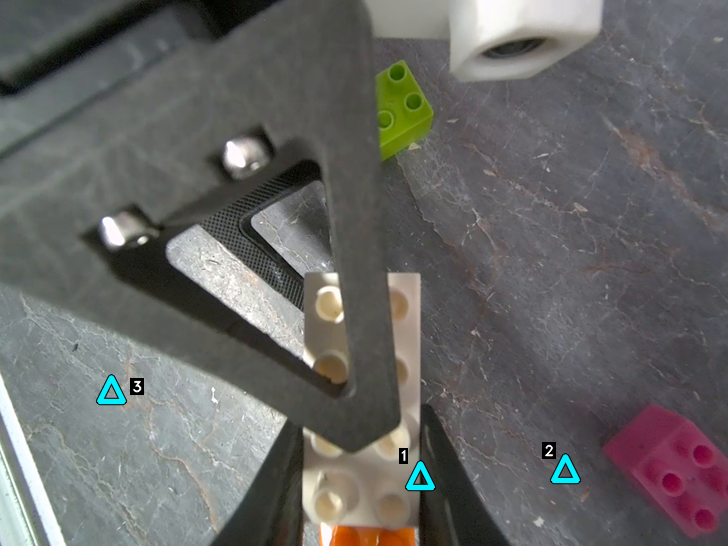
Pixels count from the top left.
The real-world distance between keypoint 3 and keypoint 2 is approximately 0.25m.
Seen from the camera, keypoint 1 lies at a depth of 0.08m.
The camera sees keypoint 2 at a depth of 0.15m.
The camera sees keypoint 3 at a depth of 0.17m.
